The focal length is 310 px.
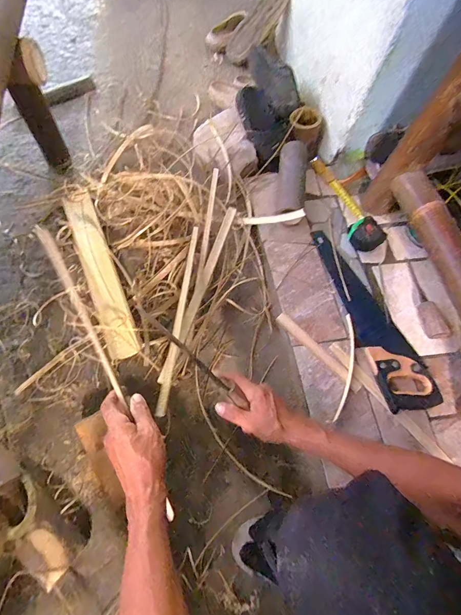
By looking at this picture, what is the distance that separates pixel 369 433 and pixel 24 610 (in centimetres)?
67.7

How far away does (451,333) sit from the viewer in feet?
2.258

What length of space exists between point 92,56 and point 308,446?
1327 mm

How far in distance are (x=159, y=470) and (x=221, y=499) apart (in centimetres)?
26.8

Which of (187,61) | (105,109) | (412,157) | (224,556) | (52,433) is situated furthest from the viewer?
(187,61)

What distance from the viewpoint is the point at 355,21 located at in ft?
2.434

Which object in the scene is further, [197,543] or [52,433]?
[52,433]

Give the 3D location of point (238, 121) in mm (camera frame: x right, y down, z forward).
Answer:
(23, -517, 877)

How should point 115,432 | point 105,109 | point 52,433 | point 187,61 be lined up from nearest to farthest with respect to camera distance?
point 115,432, point 52,433, point 105,109, point 187,61

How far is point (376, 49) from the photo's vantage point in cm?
64.8

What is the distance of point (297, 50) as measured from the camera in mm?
1016

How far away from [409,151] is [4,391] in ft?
3.247

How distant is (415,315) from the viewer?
0.725 meters

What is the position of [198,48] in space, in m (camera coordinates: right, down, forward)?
(-0.120, -0.955, 1.157)

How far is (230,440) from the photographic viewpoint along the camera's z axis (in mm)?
639

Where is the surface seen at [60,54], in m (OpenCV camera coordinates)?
(-0.569, -0.844, 1.032)

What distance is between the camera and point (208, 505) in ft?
1.940

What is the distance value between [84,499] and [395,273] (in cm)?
83.1

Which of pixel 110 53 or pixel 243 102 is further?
pixel 110 53

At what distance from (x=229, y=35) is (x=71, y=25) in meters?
0.567

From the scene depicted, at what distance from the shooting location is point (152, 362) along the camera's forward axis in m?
0.668

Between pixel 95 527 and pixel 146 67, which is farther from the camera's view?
pixel 146 67

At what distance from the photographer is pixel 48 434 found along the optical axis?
0.615 m
